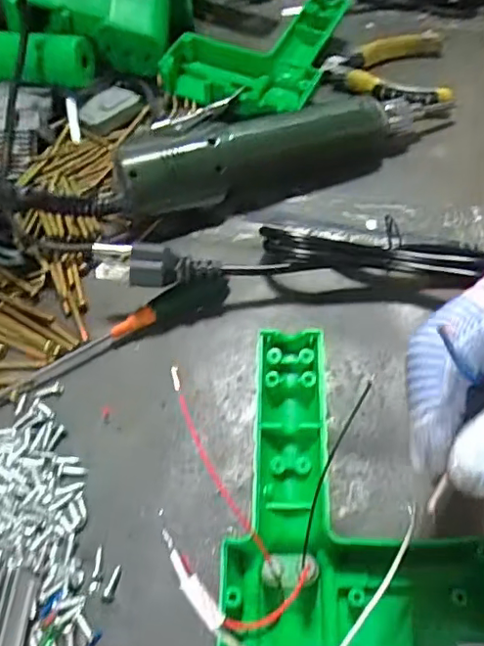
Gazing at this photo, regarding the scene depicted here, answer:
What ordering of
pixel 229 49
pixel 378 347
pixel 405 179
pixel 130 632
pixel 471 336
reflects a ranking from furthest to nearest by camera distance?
pixel 229 49 → pixel 405 179 → pixel 378 347 → pixel 130 632 → pixel 471 336

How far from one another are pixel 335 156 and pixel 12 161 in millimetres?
225

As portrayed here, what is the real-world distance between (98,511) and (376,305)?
0.632 ft

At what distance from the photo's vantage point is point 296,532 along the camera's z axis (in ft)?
0.823

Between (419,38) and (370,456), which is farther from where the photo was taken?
(419,38)

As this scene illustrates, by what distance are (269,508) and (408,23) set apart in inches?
18.93

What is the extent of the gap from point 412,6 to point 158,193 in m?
0.350

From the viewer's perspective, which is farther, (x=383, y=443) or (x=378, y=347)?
(x=378, y=347)

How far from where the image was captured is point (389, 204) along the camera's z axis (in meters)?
0.389

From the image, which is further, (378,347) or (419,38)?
(419,38)

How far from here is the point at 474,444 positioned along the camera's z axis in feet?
0.553

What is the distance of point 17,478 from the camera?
28.9 cm

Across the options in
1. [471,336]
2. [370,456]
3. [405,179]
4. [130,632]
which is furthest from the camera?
[405,179]

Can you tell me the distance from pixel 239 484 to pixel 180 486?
0.095 feet

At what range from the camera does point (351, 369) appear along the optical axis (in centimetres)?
31.5

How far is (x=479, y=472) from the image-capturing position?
16.5 centimetres

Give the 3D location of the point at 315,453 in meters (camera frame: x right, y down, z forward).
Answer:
(0.035, 0.061, 0.263)

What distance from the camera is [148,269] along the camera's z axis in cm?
32.2

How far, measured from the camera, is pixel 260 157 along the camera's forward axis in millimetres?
382

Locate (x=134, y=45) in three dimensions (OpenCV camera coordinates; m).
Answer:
(-0.082, -0.215, 0.461)

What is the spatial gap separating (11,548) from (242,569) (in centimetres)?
10.6

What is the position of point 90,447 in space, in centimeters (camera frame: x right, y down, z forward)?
(-7.7, 6.5, 30.2)

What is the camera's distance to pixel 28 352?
1.102 ft
